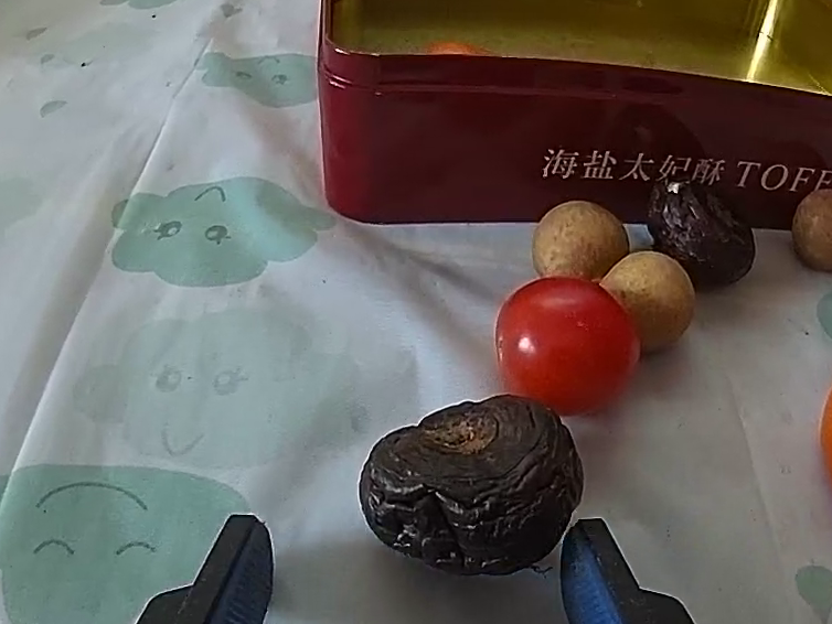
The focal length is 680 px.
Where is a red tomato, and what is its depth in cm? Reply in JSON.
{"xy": [565, 342], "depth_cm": 13.4}
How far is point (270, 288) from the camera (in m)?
0.170
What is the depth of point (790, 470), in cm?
14.1
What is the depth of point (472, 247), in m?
0.185
